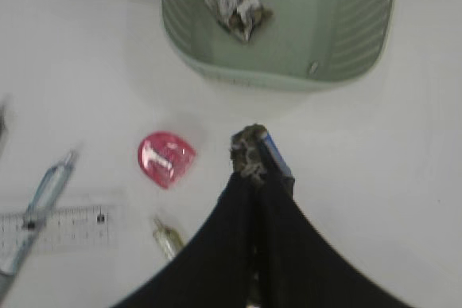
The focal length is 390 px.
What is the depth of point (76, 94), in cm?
32.0
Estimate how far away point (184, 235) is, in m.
0.311
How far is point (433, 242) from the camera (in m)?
0.328
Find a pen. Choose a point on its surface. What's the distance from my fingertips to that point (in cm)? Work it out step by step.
Where the fingertips would meet: pixel (252, 184), depth ≈ 12.1 cm
Pen: pixel (56, 178), depth ≈ 30.1 cm
Forward = object depth - fingertip depth = 30.1 - 12.1 = 18.0 cm
Right of the fingertips ≈ -15.1 cm
Down from the fingertips ≈ 3.3 cm
Total distance = √(forward² + right² + down²) = √(18.0² + (-15.1)² + 3.3²) = 23.7 cm
